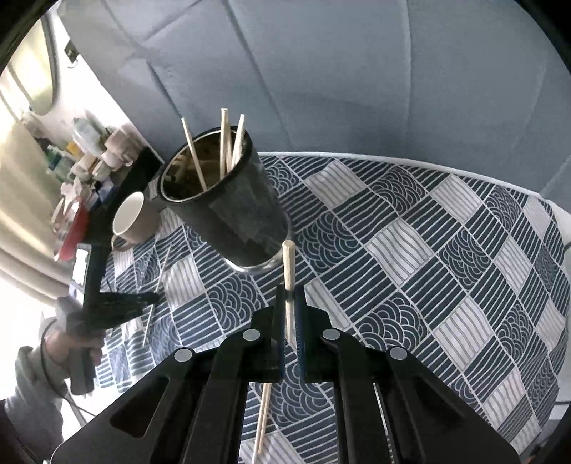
In this image, which is closer: pixel [460, 263] or pixel [415, 136]? Answer: Pixel [460, 263]
Now find how far pixel [415, 136] is from pixel [347, 81]. Answer: 0.135 metres
Depth to pixel [299, 129], please. Answer: 0.339 metres
Estimate the distance between the camera and pixel [278, 260]. Answer: 0.306 metres
what depth is pixel [125, 227] at Answer: 0.374 metres
For this image, is pixel [465, 247] less than 0.5 metres away from the camera? Return a boolean. Answer: True
Tell me how far into the scene pixel [347, 81] sits, measured from the camera. Answer: 0.230 metres
If I drew a straight line from pixel [299, 129] to pixel [278, 260], how long would it be? Answer: 0.219 metres
